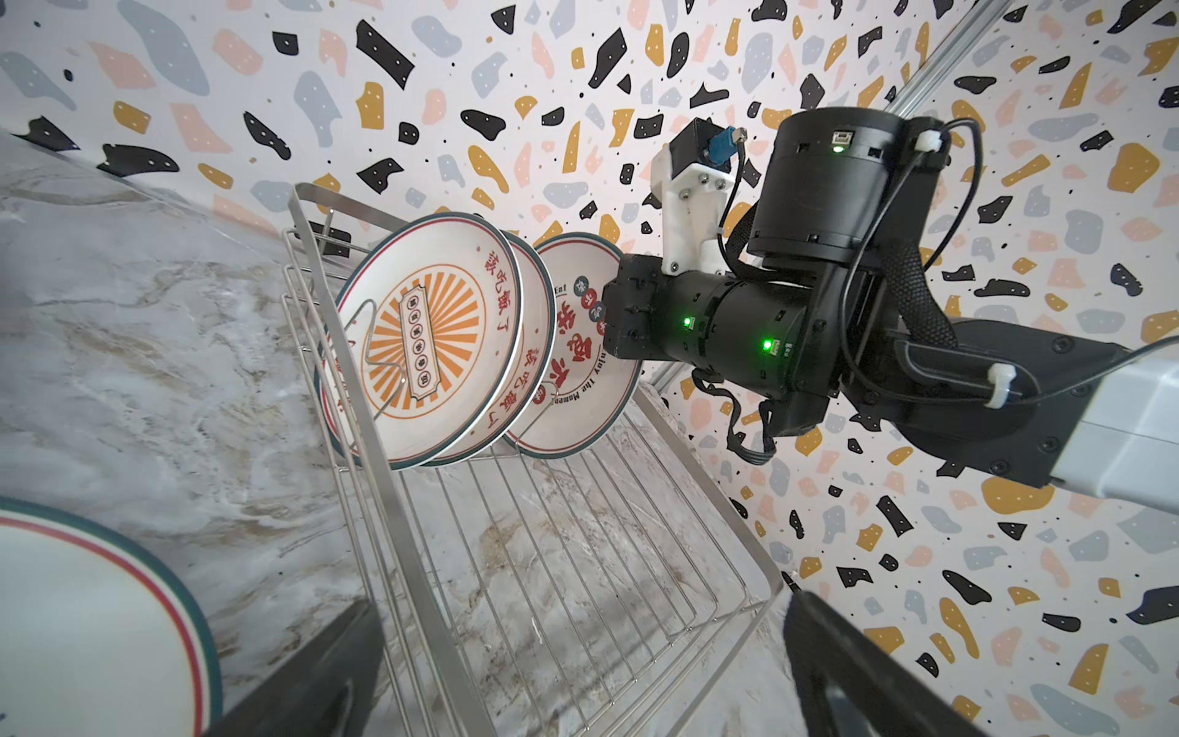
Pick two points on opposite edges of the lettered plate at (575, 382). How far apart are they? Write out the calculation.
True size ≈ 18.9 cm
Edge pixels: (566, 455), (598, 235)
Size in the image = √((598 − 566)² + (455 − 235)²) = 222 px
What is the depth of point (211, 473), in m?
0.245
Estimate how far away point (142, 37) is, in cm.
33.3
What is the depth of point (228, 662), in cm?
19.4
